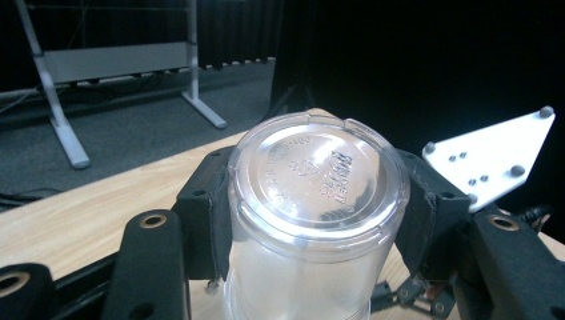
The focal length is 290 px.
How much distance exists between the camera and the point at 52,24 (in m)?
1.509

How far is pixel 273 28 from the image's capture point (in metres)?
2.683

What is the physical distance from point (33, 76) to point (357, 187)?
224.0 centimetres

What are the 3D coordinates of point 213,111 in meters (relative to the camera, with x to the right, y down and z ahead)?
(-0.448, -0.321, 1.891)

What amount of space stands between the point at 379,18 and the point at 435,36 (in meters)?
0.251

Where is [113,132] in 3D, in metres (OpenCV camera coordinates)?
(-0.901, -0.149, 1.538)

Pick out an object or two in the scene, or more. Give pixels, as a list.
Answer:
- single clear plastic cup [319, 180]

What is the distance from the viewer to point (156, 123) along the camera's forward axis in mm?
1670

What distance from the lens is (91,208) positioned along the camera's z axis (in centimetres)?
40.8

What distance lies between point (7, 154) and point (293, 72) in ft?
4.672

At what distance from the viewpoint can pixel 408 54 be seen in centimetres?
114.4

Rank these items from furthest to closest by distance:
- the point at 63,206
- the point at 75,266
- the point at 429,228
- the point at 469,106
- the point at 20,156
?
1. the point at 20,156
2. the point at 469,106
3. the point at 63,206
4. the point at 75,266
5. the point at 429,228

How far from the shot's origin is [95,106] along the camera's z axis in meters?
1.720

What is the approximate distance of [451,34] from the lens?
1016 mm

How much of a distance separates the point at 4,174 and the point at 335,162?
161.9 centimetres

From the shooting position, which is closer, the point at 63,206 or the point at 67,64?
the point at 63,206

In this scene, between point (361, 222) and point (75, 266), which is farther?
point (75, 266)

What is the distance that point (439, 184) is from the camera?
0.267 feet
